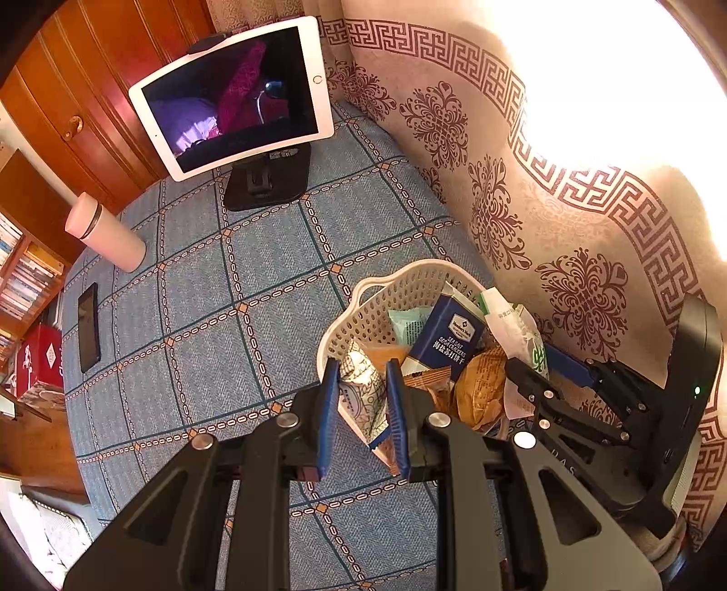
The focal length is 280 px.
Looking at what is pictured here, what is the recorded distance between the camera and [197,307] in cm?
33.2

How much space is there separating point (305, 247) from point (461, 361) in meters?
0.233

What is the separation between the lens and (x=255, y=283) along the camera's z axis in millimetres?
337

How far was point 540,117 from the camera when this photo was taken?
0.405 ft

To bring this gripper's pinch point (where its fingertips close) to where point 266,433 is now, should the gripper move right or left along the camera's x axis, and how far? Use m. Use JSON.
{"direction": "left", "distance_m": 0.027}

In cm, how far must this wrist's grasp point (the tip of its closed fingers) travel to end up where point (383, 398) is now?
1.7

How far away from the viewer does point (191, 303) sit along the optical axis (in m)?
0.335

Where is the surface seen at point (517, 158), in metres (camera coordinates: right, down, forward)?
(0.119, -0.106, 0.169)

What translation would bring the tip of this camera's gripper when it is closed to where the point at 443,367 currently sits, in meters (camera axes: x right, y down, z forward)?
(0.068, 0.022, 0.087)

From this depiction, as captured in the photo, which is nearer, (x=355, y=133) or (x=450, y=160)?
(x=450, y=160)

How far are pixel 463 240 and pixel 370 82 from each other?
10.78 inches

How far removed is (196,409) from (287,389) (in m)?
0.129

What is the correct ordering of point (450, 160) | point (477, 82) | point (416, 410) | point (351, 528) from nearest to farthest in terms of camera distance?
1. point (416, 410)
2. point (477, 82)
3. point (351, 528)
4. point (450, 160)

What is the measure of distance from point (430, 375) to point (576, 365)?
0.396 ft

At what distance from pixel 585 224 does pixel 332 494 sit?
35.3cm

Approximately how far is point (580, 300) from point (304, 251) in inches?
13.07

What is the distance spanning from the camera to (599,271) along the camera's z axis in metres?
0.186

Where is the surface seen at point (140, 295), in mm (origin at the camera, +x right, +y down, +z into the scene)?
(-352, -5, 346)

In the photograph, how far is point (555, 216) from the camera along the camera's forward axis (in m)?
0.171

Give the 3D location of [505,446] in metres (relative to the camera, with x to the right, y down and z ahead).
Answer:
(0.042, 0.043, 0.064)

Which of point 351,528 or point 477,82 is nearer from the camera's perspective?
point 477,82

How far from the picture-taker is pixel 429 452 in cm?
7.0

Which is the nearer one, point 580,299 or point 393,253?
point 580,299

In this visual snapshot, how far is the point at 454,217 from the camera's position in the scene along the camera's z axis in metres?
0.372

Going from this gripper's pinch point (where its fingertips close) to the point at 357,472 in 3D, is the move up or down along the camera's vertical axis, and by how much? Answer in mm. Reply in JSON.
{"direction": "down", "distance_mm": 149}

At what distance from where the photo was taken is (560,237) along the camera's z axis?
18.7cm

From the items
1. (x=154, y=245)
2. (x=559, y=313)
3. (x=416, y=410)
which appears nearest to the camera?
(x=416, y=410)
